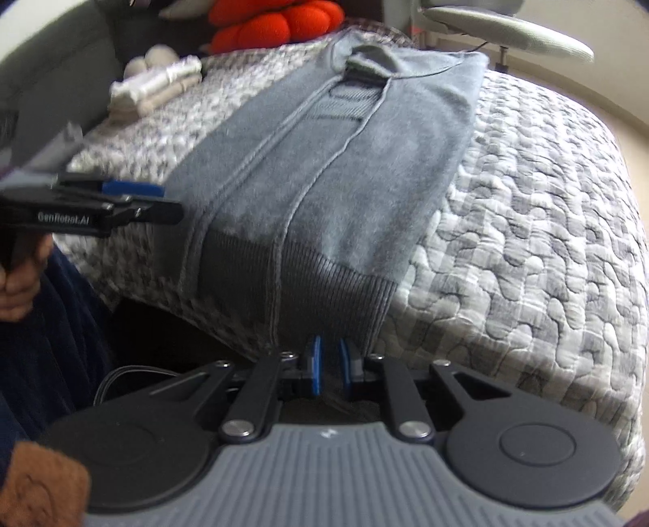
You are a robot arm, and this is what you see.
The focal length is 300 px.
> I want to know how far the surface at x=576, y=284 is from the camera. Answer in a sentence.
Its depth is about 0.143 m.
> Report the depth value at the surface at x=370, y=211. Answer in a sentence.
The depth is 0.189 m.
> Is the surface at x=553, y=193 or is the surface at x=338, y=132 the farther one from the camera? Answer in a sentence.
The surface at x=338, y=132 is further away.
> Between the surface at x=387, y=447 and the surface at x=370, y=211, how far is it? Answer in a sentence.
The distance is about 0.157 m.
> Estimate the camera's range to the surface at x=209, y=201. Tell me briefly.
Depth: 0.223 m.
> Estimate depth: the surface at x=387, y=447. Tell me briefly.
Approximately 0.050 m.
> What's the camera depth reading for the surface at x=480, y=277? Answer in a sentence.
The camera is 0.161 m from the surface at x=480, y=277.
